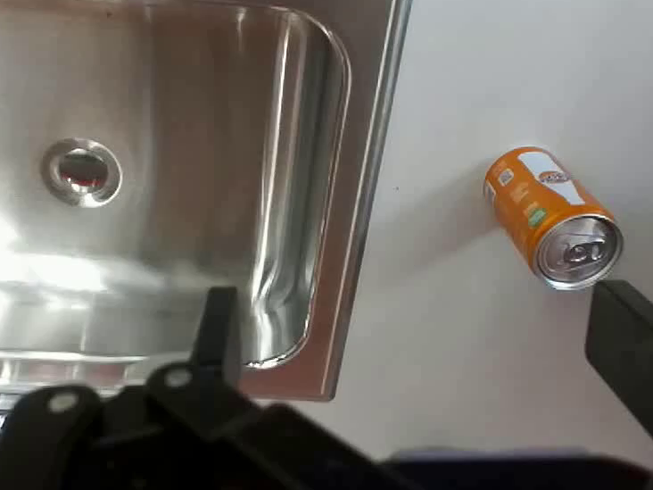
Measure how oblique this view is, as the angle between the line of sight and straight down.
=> 32 degrees
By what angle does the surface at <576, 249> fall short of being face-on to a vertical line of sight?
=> 2 degrees
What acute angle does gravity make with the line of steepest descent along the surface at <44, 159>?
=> 87 degrees
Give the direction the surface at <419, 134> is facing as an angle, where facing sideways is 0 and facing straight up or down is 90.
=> 90 degrees
